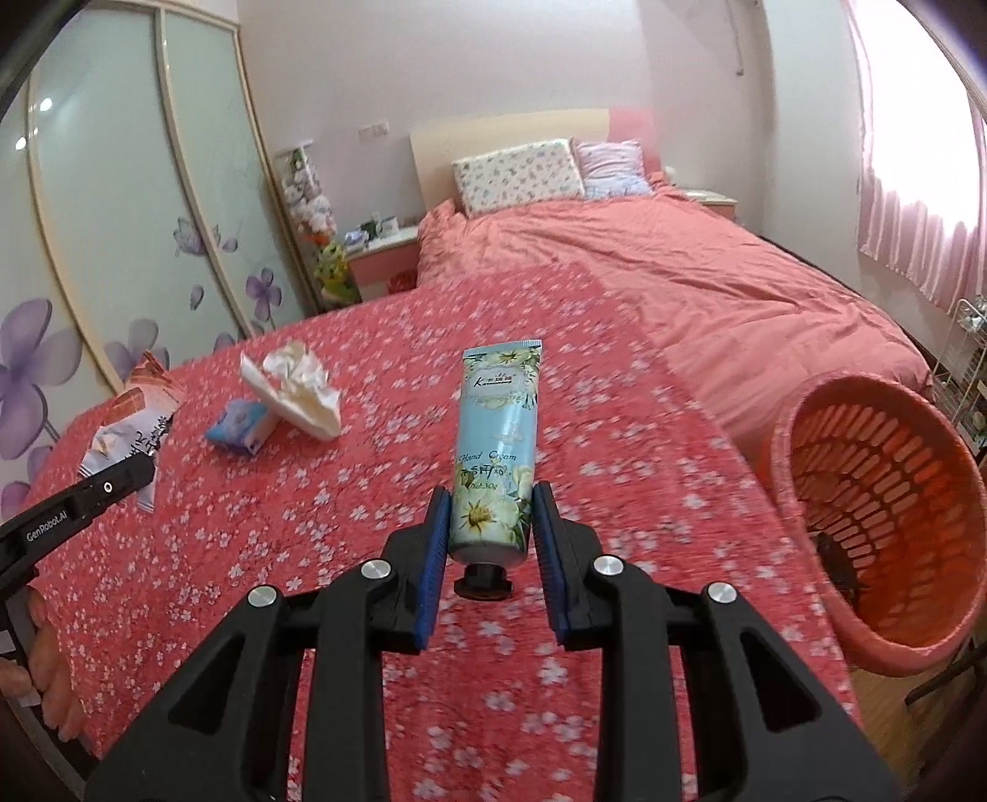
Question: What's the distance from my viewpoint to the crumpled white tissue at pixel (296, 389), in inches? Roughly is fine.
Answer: ~10 in

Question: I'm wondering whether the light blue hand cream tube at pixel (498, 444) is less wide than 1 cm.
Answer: No

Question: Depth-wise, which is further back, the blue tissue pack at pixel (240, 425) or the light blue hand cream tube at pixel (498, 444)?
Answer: The blue tissue pack

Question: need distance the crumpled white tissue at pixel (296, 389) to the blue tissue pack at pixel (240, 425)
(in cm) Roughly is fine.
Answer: ~7 cm

